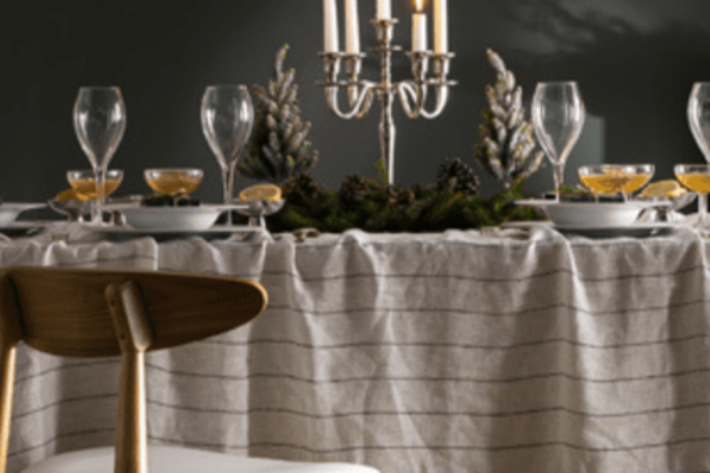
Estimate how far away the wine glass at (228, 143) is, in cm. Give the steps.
Opposite edges: (227, 84), (227, 204)
Physical size ~ 19.5 cm
Size in pixels = 204 - 84 = 120 px
Focal length ~ 1520 px
Distance = focal length * physical size / size in pixels = 1520 * 19.5 / 120 = 247.0 cm
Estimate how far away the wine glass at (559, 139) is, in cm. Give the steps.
Opposite edges: (572, 81), (557, 200)
Physical size ~ 19.3 cm
Size in pixels = sqrt((572 - 557)**2 + (200 - 81)**2) = 120 px
Distance = focal length * physical size / size in pixels = 1520 * 19.3 / 120 = 244.5 cm
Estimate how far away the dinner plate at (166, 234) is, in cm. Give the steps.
Opposite edges: (90, 232), (266, 232)
Physical size ~ 26.3 cm
Size in pixels = 266 - 90 = 176 px
Distance = focal length * physical size / size in pixels = 1520 * 26.3 / 176 = 227.1 cm
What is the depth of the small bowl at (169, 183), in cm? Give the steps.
Opposite edges: (143, 176), (203, 176)
Physical size ~ 9.6 cm
Size in pixels = 203 - 143 = 60 px
Distance = focal length * physical size / size in pixels = 1520 * 9.6 / 60 = 243.2 cm
